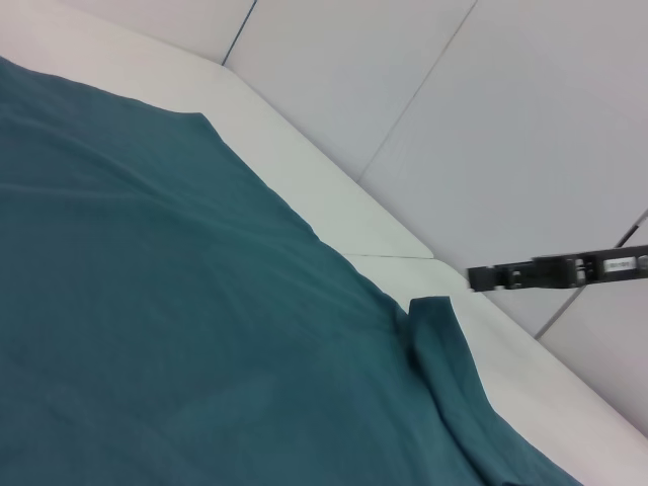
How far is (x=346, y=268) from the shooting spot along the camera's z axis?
2.189ft

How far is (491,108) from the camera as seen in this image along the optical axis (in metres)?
0.883

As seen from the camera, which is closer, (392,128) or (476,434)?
(476,434)

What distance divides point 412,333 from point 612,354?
1.156 ft

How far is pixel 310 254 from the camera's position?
0.646 m

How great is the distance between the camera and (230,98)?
1.012 metres

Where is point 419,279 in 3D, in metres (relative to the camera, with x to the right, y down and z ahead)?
(0.130, 0.042, 0.786)

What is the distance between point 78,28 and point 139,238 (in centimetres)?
52.0

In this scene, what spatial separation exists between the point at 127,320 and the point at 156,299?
4.0 cm

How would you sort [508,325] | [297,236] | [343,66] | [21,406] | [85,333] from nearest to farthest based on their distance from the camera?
[21,406] → [85,333] → [297,236] → [508,325] → [343,66]

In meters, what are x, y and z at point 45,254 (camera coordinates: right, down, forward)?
(-0.173, 0.005, 0.395)

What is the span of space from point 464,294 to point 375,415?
0.422m

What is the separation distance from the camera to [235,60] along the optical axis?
1184mm

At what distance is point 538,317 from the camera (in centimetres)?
84.8

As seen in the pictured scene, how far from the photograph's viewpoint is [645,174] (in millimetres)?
768

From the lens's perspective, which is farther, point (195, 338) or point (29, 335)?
point (195, 338)

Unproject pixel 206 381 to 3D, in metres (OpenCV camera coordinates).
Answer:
(-0.068, 0.083, 0.379)

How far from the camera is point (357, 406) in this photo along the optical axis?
0.452 m

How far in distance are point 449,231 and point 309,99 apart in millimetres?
353

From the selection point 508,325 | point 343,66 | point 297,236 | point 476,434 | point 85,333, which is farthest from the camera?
point 343,66

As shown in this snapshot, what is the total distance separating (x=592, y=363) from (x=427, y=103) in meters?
0.438

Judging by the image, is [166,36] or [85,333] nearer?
[85,333]

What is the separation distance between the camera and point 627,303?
0.781m
